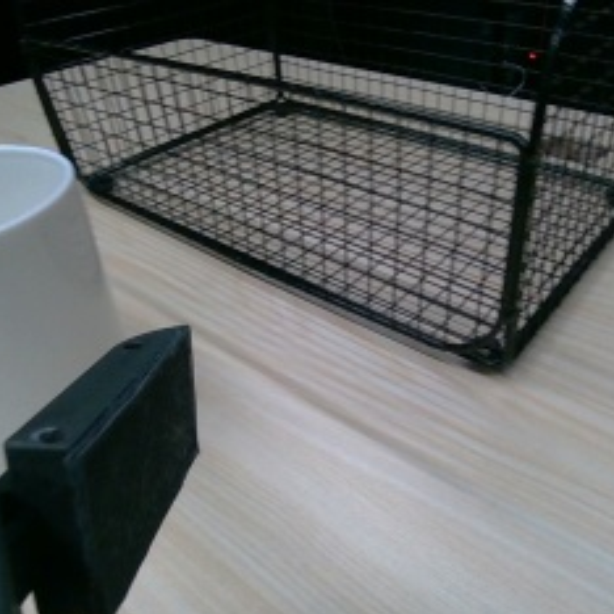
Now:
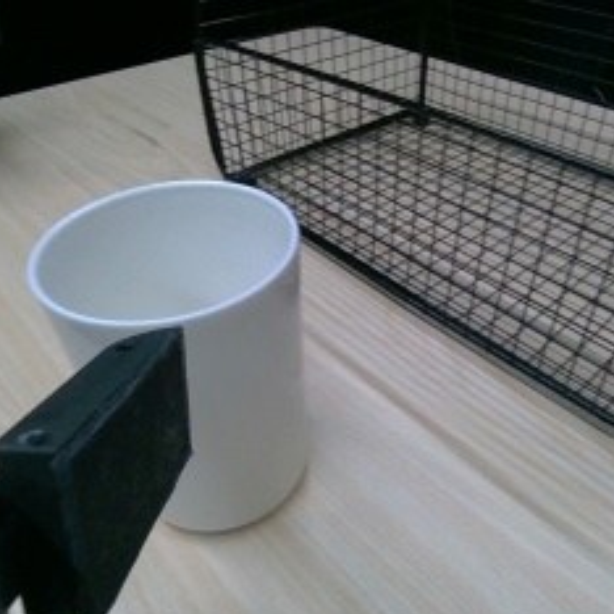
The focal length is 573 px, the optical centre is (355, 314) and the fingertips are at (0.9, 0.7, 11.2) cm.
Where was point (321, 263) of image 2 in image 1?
[171, 245]
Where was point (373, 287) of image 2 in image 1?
[223, 260]
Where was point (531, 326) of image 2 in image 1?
[369, 274]
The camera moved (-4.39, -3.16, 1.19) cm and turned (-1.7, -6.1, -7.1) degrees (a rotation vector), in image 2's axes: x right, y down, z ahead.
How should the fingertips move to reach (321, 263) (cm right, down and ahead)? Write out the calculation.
Same point in image 1: (171, 245)
Lens distortion: small
Corrected for the turn = (171, 245) rotated by (1.7, 6.1, 7.1) degrees = (246, 212)
Parallax in x = 246 − 321 = -75 px
Pixels from centre = 246 − 355 = -109 px
Depth = (focal length × move right − pixels from centre × move ahead) / parallax = (573 × (-4.39) − (-109) × 1.19) / (-75) = (-2515.47 − (-129.71)) / (-75) = -2385.76 / (-75) = 31.8 cm
Right of the camera = (x − centre x) × depth / focal length = (321 − 355) × 31.8 / 573 = -1.9 cm
Down from the camera = (y − centre y) × depth / focal length = (263 − 314) × 31.8 / 573 = -2.8 cm
From the fingertips = (right, down, depth) − fingertips = (-1.9, -2.8, 31.8) − (0.9, 0.7, 11.2) = (-2.8, -3.5, 20.6) cm
Between the fingers? no
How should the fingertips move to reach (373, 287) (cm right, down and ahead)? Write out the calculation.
Same point in image 1: (223, 260)
Lens distortion: small
Corrected for the turn = (223, 260) rotated by (1.7, 6.1, 7.1) degrees = (294, 232)
Parallax in x = 294 − 373 = -79 px
Pixels from centre = 294 − 355 = -61 px
Depth = (focal length × move right − pixels from centre × move ahead) / parallax = (573 × (-4.39) − (-61) × 1.19) / (-79) = (-2515.47 − (-72.59)) / (-79) = -2442.88 / (-79) = 30.9 cm
Right of the camera = (x − centre x) × depth / focal length = (373 − 355) × 30.9 / 573 = 1.0 cm
Down from the camera = (y − centre y) × depth / focal length = (287 − 314) × 30.9 / 573 = -1.5 cm
From the fingertips = (right, down, depth) − fingertips = (1.0, -1.5, 30.9) − (0.9, 0.7, 11.2) = (0.1, -2.2, 19.7) cm
Between the fingers? no
